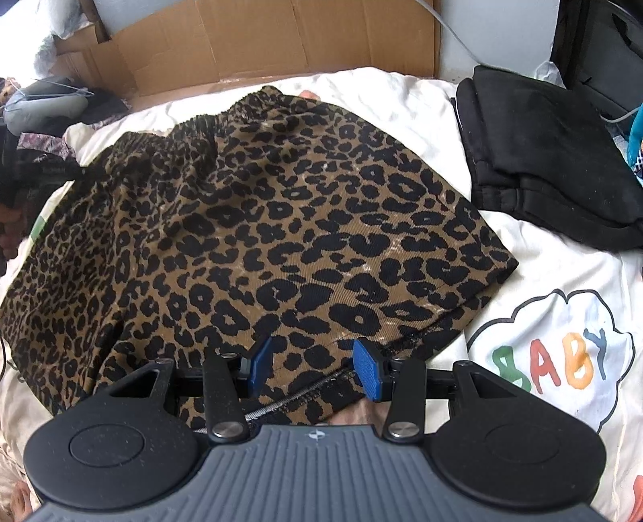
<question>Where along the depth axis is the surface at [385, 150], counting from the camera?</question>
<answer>It's roughly 27.1 cm from the lens.</answer>
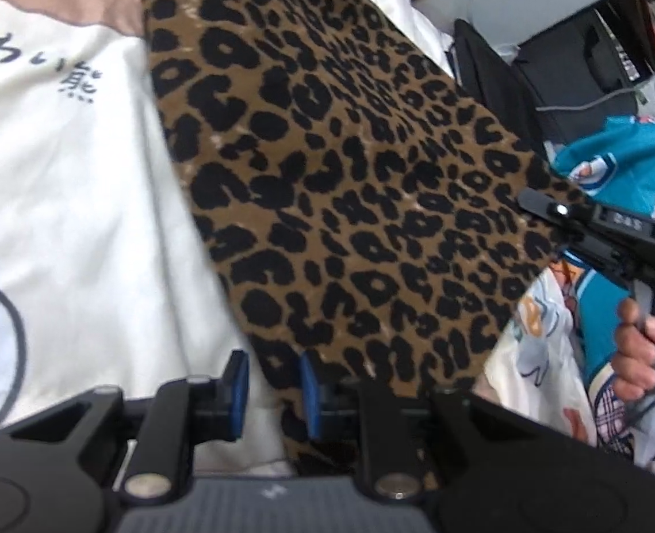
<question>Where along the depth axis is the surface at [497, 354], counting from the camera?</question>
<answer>It's roughly 36.9 cm from the lens.</answer>
